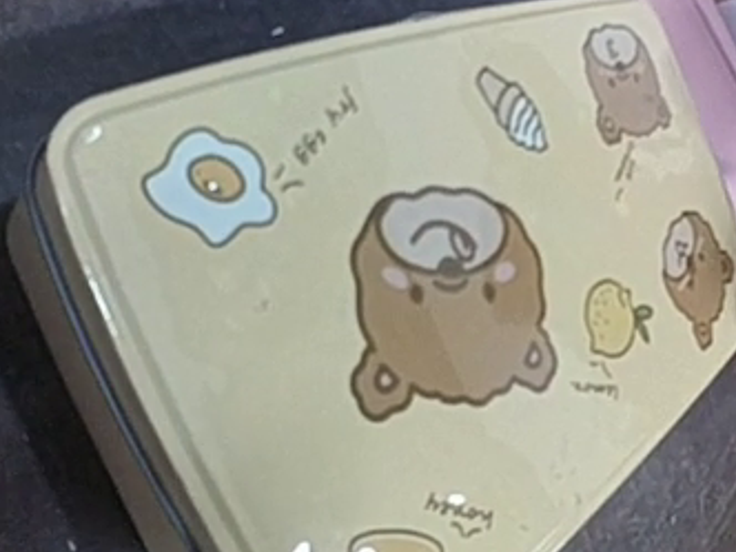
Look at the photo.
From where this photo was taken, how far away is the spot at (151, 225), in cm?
11.3 cm.
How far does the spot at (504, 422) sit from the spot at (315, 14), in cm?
12.4 cm.
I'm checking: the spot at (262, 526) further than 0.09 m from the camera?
Yes.
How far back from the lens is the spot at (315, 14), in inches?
7.9 in.
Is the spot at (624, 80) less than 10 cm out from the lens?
No.
